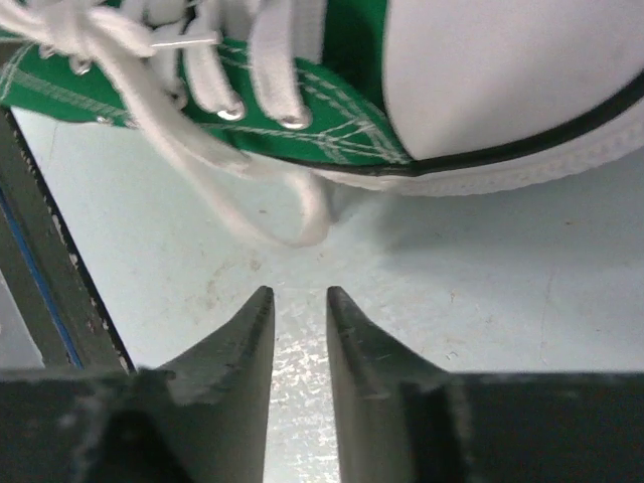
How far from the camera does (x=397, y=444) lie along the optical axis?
0.170 feet

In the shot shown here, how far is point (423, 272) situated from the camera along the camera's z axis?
0.148m

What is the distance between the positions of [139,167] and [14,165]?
0.473ft

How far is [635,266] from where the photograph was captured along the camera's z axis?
0.378 feet

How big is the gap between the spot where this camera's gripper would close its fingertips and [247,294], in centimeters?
5.6

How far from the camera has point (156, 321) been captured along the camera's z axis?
0.246m

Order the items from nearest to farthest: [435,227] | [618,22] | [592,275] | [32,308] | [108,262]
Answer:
[618,22], [592,275], [435,227], [108,262], [32,308]

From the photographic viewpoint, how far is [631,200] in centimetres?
11.2

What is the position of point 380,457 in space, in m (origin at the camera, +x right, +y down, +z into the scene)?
(0.008, 0.029, 0.058)

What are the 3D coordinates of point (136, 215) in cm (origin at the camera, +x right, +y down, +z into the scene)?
(-10.1, -1.4, 23.1)

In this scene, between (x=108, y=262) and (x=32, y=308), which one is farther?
(x=32, y=308)

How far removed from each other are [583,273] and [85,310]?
289mm

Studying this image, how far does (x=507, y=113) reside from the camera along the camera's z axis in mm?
85

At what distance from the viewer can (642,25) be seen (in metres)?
0.074

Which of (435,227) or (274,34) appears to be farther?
(435,227)

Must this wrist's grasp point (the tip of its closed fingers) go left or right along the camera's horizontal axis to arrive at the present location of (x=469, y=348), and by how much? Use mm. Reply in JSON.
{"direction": "right", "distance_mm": 57}

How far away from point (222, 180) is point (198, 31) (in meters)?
0.091

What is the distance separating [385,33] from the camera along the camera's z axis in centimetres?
9.1

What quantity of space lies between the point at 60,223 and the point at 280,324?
185mm

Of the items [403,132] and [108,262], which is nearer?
[403,132]

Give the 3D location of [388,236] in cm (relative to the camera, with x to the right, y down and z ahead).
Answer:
(2.3, -0.2, 15.2)

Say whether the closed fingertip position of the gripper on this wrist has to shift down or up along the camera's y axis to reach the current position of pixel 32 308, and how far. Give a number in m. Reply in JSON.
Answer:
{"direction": "down", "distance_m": 0.035}

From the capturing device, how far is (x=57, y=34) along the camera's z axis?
0.110m

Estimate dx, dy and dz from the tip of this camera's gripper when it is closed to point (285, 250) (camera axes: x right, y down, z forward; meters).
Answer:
(-0.007, -0.015, 0.029)

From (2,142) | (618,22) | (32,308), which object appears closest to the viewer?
(618,22)

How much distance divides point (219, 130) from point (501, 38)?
73 mm

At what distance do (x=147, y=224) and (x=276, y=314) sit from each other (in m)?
0.091
